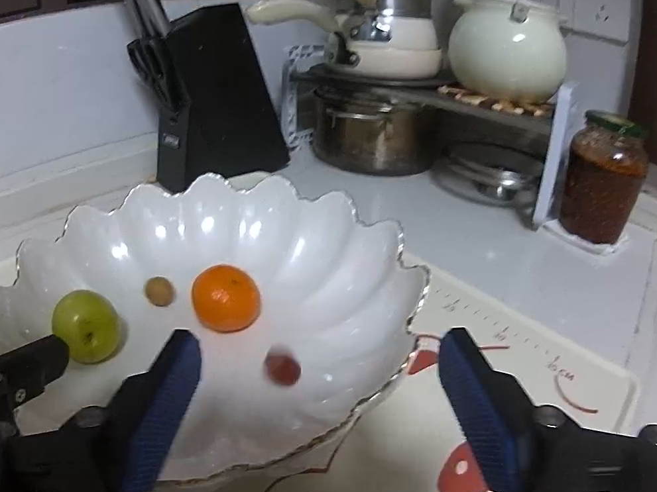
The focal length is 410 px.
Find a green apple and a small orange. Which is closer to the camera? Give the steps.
Green apple: pixel (86, 320), depth ≈ 22.2 cm
Small orange: pixel (226, 300), depth ≈ 26.1 cm
Depths: 22.2 < 26.1
Closer to the camera: green apple
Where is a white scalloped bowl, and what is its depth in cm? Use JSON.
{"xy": [340, 296], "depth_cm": 29.8}
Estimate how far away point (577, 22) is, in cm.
44.0
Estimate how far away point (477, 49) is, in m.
0.43
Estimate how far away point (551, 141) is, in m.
0.37
